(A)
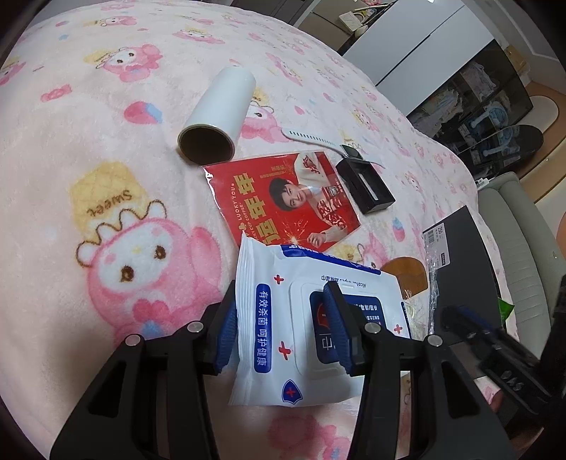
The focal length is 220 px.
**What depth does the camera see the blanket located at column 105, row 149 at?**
The photo places the blanket located at column 105, row 149 at a depth of 88 millimetres.

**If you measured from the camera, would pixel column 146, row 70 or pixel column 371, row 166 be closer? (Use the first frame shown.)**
Of pixel column 146, row 70 and pixel column 371, row 166, the one in front from the camera's view is pixel column 146, row 70.

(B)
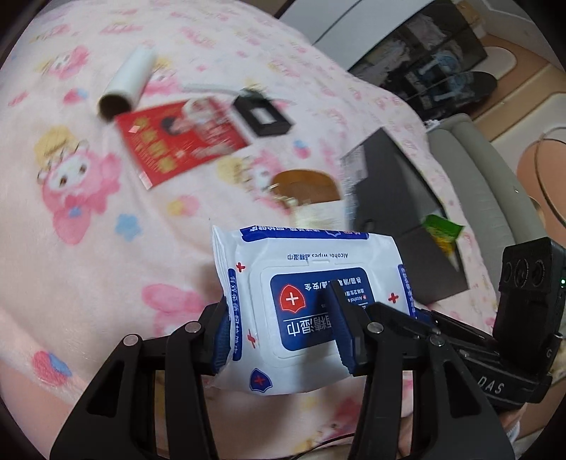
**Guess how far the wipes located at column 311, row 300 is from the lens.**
From the viewpoint of this photo, the wipes located at column 311, row 300 are 122 millimetres away.

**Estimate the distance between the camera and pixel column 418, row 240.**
The estimated depth of pixel column 418, row 240 from the camera is 222 millimetres.

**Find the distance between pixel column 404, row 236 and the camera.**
The z-distance from the camera to pixel column 404, row 236 is 221 millimetres.

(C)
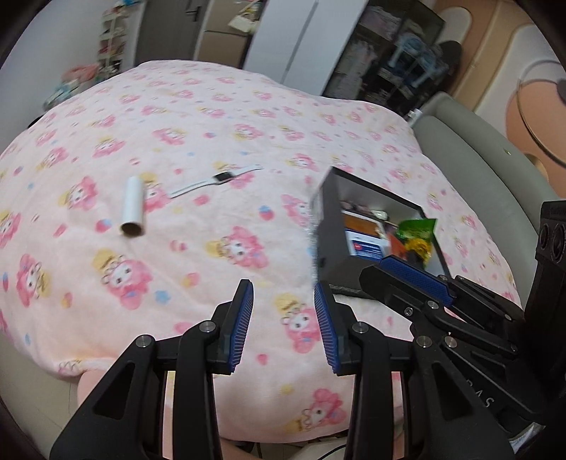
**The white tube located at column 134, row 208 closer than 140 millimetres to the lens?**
no

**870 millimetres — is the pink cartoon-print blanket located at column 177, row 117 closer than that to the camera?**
yes

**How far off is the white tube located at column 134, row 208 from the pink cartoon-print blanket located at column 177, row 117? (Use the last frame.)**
The pink cartoon-print blanket located at column 177, row 117 and the white tube located at column 134, row 208 sit about 395 millimetres from each other.

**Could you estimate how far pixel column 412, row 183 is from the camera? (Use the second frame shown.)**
The distance from the camera to pixel column 412, row 183 is 419 millimetres.

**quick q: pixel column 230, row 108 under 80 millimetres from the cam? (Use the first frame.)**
no

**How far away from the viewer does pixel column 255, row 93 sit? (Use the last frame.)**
Pixel column 255, row 93 sits 830 millimetres from the camera.

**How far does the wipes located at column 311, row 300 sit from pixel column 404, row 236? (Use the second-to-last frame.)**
The actual distance between pixel column 404, row 236 and the wipes located at column 311, row 300 is close to 161 millimetres.

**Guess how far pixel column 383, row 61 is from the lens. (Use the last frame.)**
From where the picture was taken, pixel column 383, row 61 is about 1443 millimetres away.

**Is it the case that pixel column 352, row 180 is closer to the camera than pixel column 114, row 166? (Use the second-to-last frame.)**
no

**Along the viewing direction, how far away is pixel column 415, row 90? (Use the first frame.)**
Pixel column 415, row 90 appears at a camera distance of 1324 millimetres.

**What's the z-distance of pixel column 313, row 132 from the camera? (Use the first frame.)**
The distance from the camera to pixel column 313, row 132 is 244 millimetres.

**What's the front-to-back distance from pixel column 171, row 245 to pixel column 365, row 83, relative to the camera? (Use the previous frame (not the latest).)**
With pixel column 171, row 245 set to zero depth, pixel column 365, row 83 sits at 785 millimetres.

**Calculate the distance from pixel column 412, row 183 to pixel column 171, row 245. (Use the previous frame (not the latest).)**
Pixel column 412, row 183 and pixel column 171, row 245 sit about 481 millimetres from each other.

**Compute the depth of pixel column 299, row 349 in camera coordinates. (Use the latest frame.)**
The camera sees pixel column 299, row 349 at a depth of 285 millimetres.

